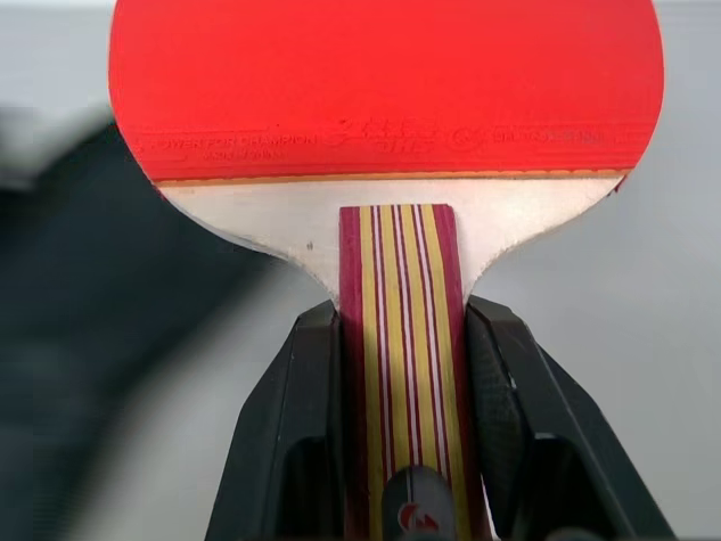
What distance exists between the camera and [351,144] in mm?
108

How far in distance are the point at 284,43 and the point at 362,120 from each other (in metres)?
0.03

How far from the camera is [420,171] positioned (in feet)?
0.34

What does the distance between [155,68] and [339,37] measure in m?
0.05

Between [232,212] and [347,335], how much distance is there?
4.2cm

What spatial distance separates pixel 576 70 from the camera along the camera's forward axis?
0.371ft

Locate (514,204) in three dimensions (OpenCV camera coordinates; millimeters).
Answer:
(35, -15, 103)

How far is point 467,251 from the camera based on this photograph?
0.10 metres

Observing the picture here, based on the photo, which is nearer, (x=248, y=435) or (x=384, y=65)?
(x=248, y=435)

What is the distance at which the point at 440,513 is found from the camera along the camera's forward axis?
67mm

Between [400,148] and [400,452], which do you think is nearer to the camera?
[400,452]

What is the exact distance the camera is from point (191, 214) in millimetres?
102

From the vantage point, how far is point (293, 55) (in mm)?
111

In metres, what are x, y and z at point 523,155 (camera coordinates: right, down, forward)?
(0.039, -0.028, 0.108)

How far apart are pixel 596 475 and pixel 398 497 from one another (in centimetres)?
2.8

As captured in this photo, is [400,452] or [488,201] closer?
[400,452]

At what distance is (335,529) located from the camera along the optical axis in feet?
0.21

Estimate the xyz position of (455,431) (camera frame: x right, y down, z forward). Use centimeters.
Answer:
(1.6, 2.7, 7.6)

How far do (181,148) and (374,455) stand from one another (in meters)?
0.08

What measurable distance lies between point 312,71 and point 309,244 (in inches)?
1.79

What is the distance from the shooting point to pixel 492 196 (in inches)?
4.07
